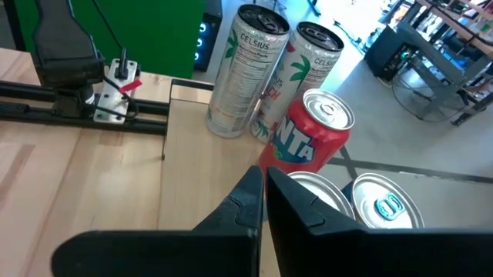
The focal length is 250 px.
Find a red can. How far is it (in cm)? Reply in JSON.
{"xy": [310, 135], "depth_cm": 22.4}
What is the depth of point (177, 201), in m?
0.26
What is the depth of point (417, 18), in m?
2.98
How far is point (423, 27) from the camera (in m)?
3.00
